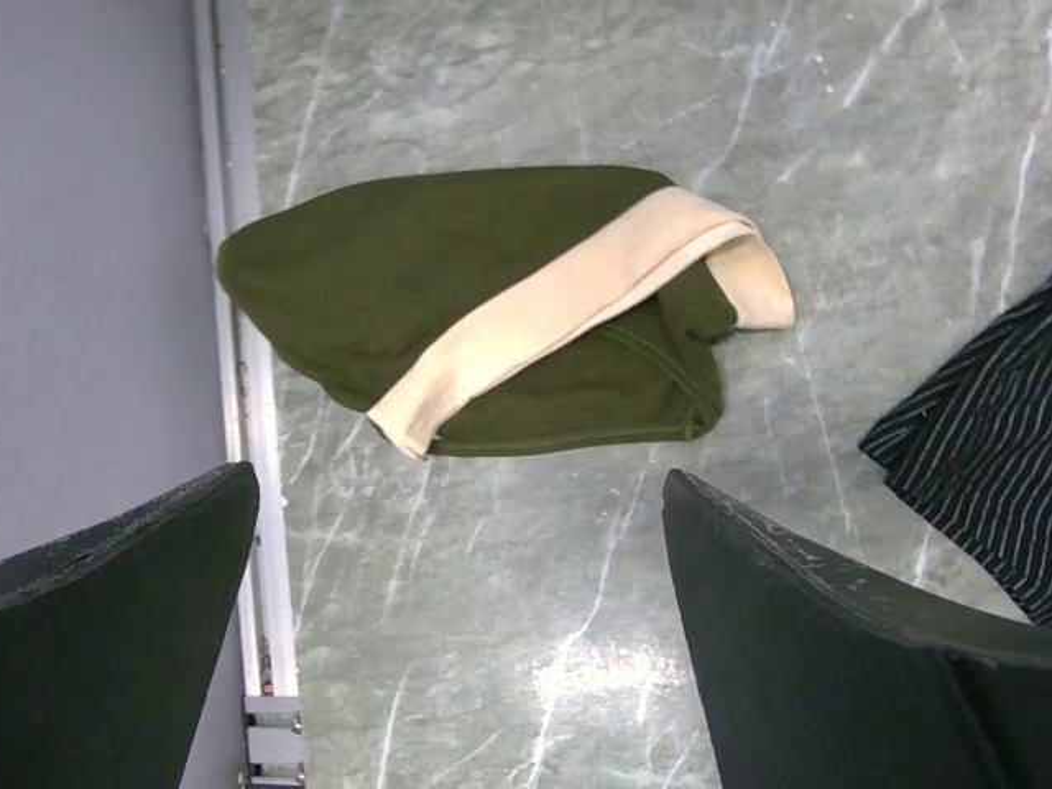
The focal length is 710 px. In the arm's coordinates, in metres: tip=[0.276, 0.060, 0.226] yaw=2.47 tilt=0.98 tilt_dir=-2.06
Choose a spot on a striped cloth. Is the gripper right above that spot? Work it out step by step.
Striped cloth: pixel (1028, 447)
Where the gripper would land: (583, 462)
Offset right in the image ≈ 0.190 m
Offset up in the image ≈ 0.010 m
Image right, in the arm's axes = (cos(yaw), sin(yaw)) = (cos(2.47), sin(2.47)) = (-0.783, 0.622)
Image up, in the arm's axes = (-sin(yaw), cos(yaw)) = (-0.622, -0.783)
Move = offset right × image right + offset up × image up = 0.190 × (-0.783, 0.622) + 0.010 × (-0.622, -0.783) = (-0.155, 0.110) m
Goal = tip + move = (0.276, 0.060) + (-0.155, 0.110) = (0.121, 0.170) m
Length of the move = √((-0.155)² + 0.110²) = 0.190 m
Lined up (within 0.02 m)? 0.190 ≥ 0.02, so no
